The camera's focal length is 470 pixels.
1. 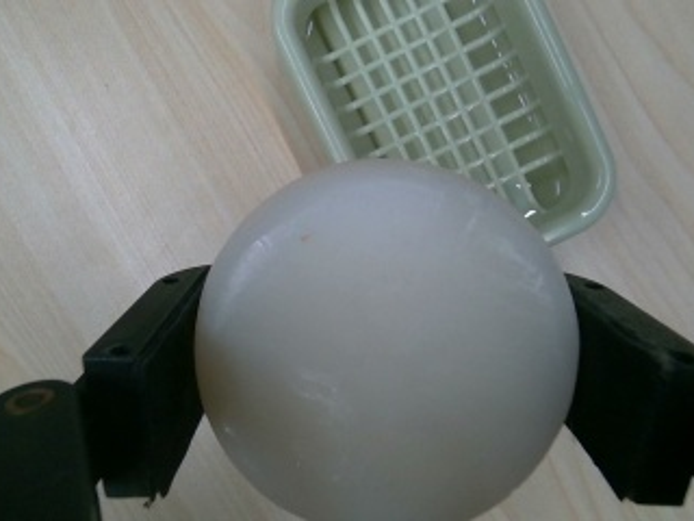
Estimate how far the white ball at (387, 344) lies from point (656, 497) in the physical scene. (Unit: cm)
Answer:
The distance is about 4.5cm.
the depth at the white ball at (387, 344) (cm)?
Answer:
7.3cm.
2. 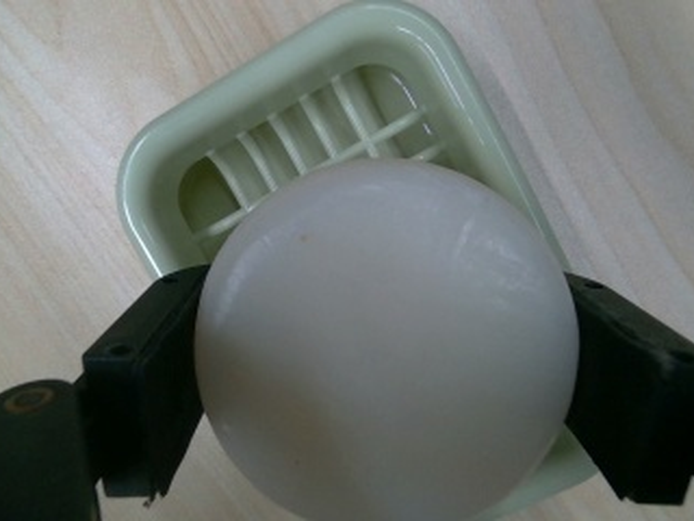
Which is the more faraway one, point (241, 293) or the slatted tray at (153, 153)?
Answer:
The farther one is the slatted tray at (153, 153).
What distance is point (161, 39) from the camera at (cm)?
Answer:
Depth: 13.0cm.
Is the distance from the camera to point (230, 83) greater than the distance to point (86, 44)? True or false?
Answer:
False
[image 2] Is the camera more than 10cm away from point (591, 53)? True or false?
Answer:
True
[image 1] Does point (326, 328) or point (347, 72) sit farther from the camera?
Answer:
That would be point (347, 72).
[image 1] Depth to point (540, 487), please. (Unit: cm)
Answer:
About 20.3cm.
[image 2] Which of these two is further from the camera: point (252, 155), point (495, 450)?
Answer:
The farther one is point (252, 155).
